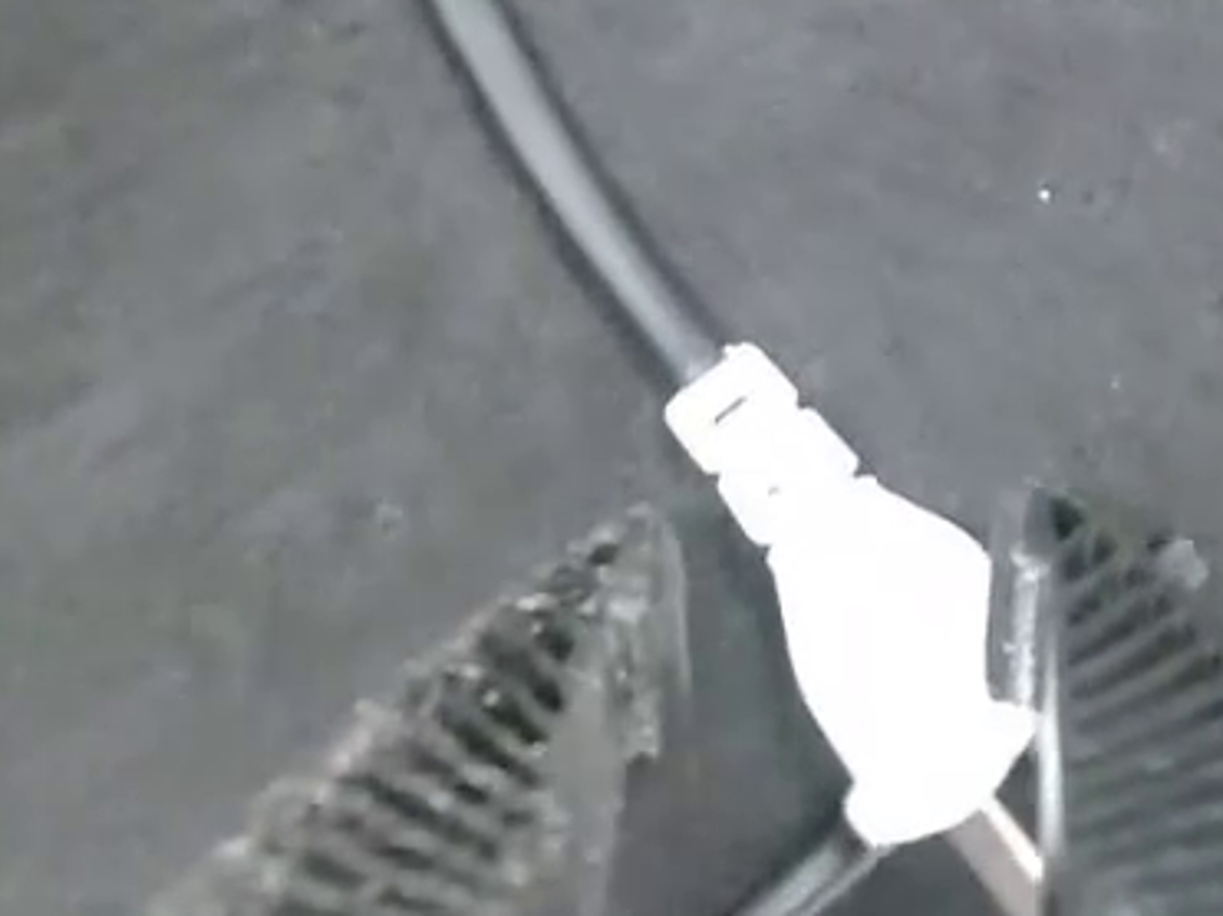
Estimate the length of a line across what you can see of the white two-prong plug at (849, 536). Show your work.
Real span ~ 4.1 cm
Endpoints: (770, 360), (973, 811)
Span in the image = sqrt((973 - 770)**2 + (811 - 360)**2) = 495 px
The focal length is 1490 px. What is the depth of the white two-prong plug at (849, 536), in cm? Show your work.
Distance = focal length * real span / span in the image = 1490 * 4.1 / 495 = 12.3 cm
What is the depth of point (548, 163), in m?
0.118
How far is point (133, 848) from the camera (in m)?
0.120
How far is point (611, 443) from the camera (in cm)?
12.2
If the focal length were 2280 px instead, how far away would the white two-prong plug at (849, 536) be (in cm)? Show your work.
Distance = focal length * real span / span in the image = 2280 * 4.1 / 495 = 18.9 cm
